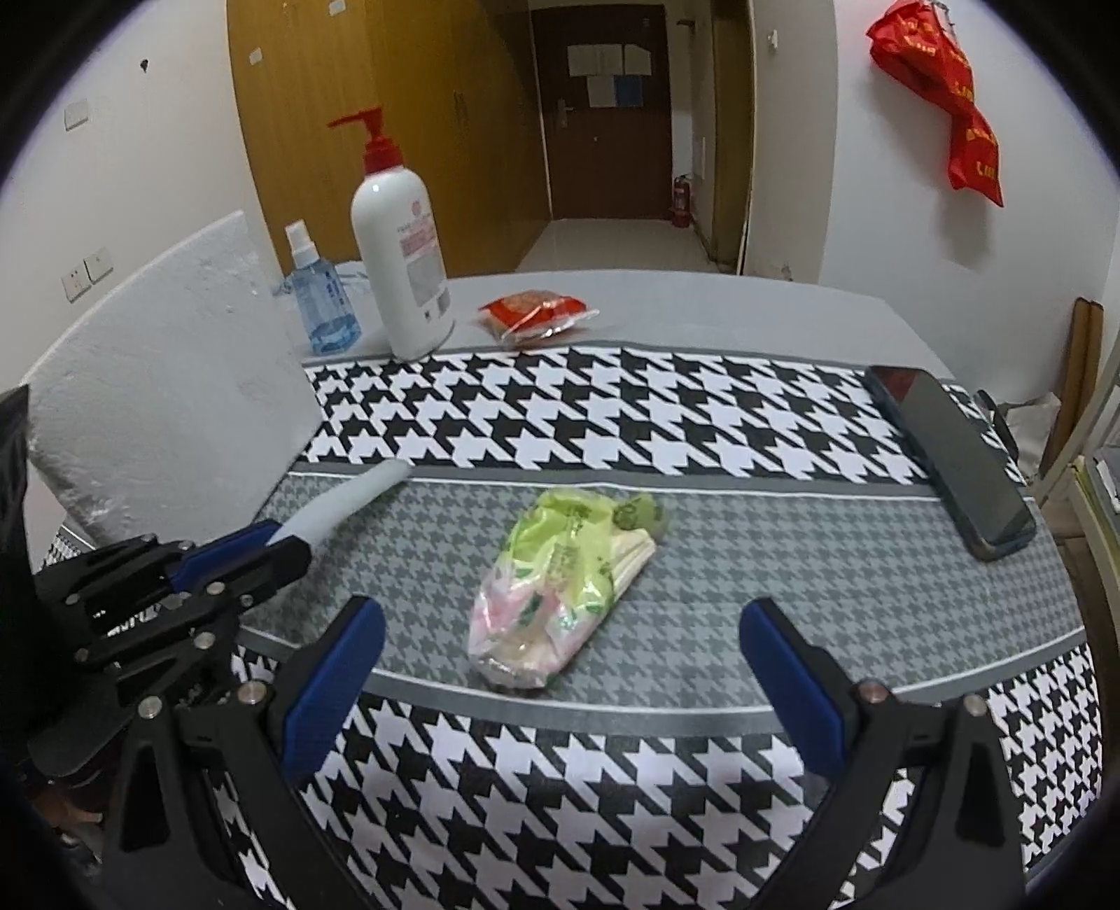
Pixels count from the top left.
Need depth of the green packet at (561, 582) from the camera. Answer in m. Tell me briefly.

Depth: 0.140m.

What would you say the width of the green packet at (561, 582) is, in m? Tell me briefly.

0.044m wide.

